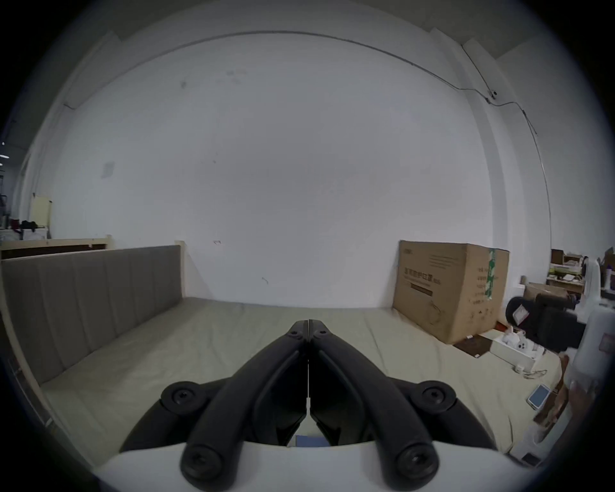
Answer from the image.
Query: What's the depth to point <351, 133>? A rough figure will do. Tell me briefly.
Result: That's 116 centimetres.
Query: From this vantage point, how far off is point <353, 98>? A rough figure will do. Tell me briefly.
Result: Close to 115 centimetres.
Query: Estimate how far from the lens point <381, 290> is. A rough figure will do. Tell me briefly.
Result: Close to 122 centimetres.
